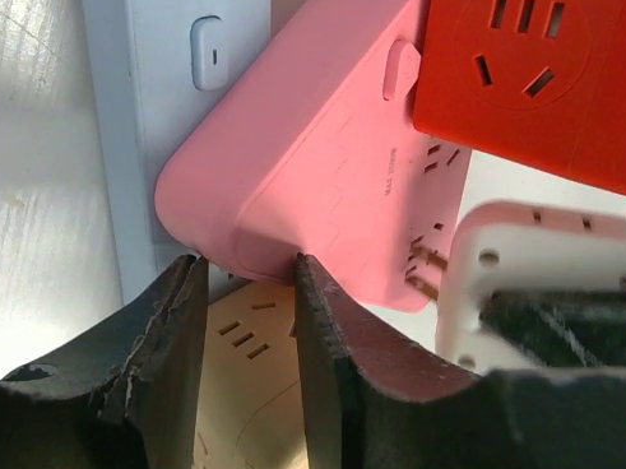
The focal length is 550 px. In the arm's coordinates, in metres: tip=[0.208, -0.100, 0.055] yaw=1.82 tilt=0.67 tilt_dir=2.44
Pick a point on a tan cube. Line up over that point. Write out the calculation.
Tan cube: pixel (254, 399)
Spot straight below the gripper: (238, 266)
Gap right in the picture ≈ -0.011 m (measured parallel to the ground, though from here the point appears right of the landing spot)
Gap up in the picture ≈ -0.020 m
Picture right, in the arm's axes = (cos(yaw), sin(yaw)) = (cos(1.82), sin(1.82)) = (-0.247, 0.969)
Picture up, in the arm's axes = (-sin(yaw), cos(yaw)) = (-0.969, -0.247)
Move = gap right × picture right + gap up × picture up = -0.011 × (-0.247, 0.969) + (-0.020) × (-0.969, -0.247) = (0.022, -0.006) m
New position = tip + move = (0.208, -0.100) + (0.022, -0.006) = (0.230, -0.106) m
Distance to move = √(0.022² + (-0.006)²) = 0.023 m
Lined up before the move (within 0.02 m)? 0.023 ≥ 0.02, so no
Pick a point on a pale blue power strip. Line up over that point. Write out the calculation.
Pale blue power strip: pixel (171, 41)
Spot straight below the gripper: (238, 266)
Gap right in the picture ≈ -0.008 m
Gap up in the picture ≈ 0.058 m
Picture right, in the arm's axes = (cos(yaw), sin(yaw)) = (cos(1.82), sin(1.82)) = (-0.247, 0.969)
Picture up, in the arm's axes = (-sin(yaw), cos(yaw)) = (-0.969, -0.247)
Move = gap right × picture right + gap up × picture up = -0.008 × (-0.247, 0.969) + 0.058 × (-0.969, -0.247) = (-0.054, -0.022) m
New position = tip + move = (0.208, -0.100) + (-0.054, -0.022) = (0.154, -0.122) m
Distance to move = √((-0.054)² + (-0.022)²) = 0.058 m
Lined up before the move (within 0.02 m)? 0.058 ≥ 0.02, so no
